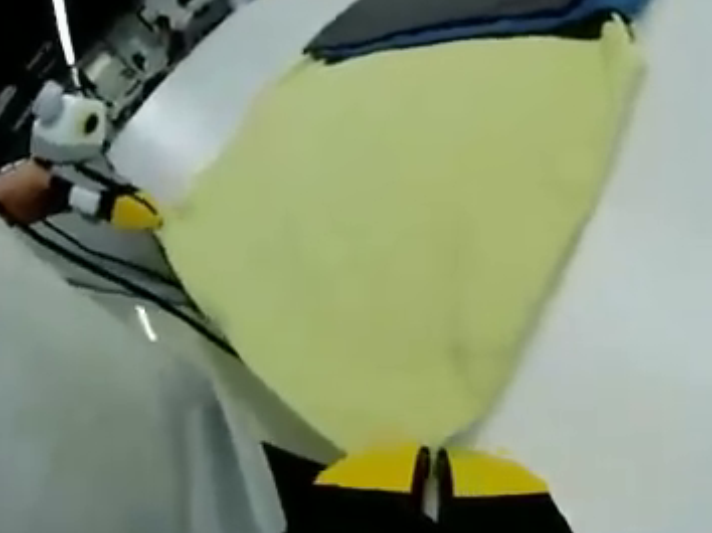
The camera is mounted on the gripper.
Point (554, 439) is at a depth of 10.9 cm.
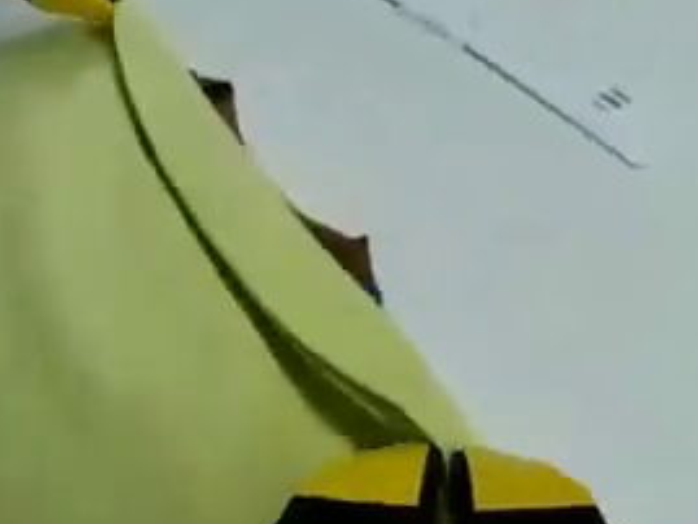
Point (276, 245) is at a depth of 16.7 cm.
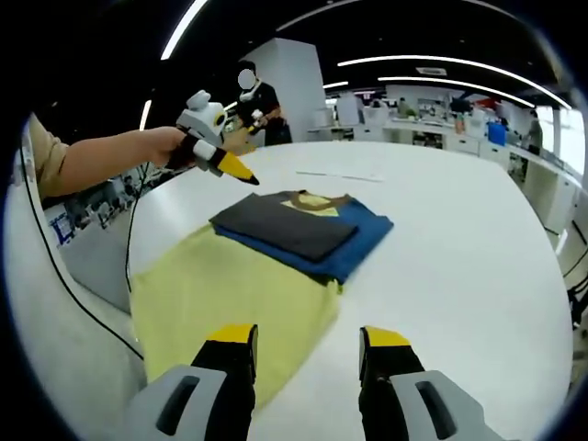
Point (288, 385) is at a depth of 12.9 cm.
